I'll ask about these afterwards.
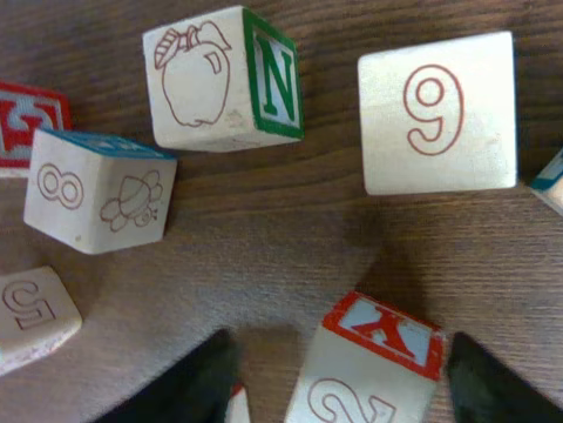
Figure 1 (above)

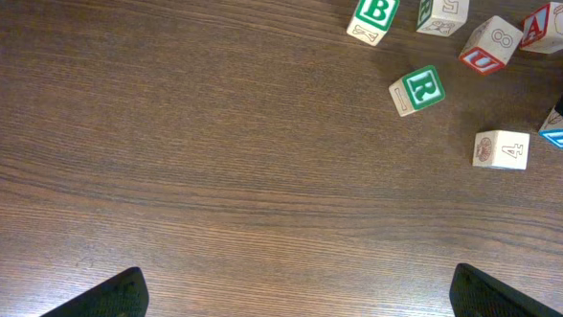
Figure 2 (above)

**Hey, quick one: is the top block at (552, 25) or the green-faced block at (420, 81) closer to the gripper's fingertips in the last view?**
the green-faced block

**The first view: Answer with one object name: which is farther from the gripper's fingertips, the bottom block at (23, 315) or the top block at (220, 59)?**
the bottom block

